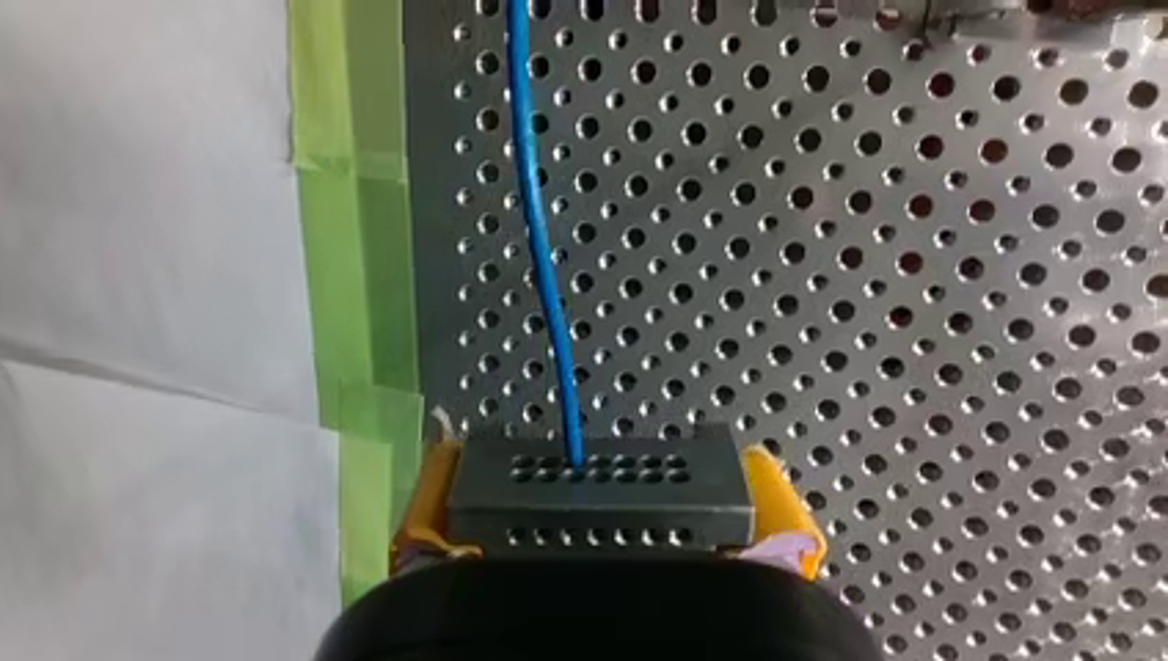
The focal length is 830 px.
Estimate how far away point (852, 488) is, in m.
0.331
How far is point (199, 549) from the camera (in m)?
0.446
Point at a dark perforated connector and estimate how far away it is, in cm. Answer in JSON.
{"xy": [599, 483], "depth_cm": 11.3}
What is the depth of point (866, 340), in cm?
31.3
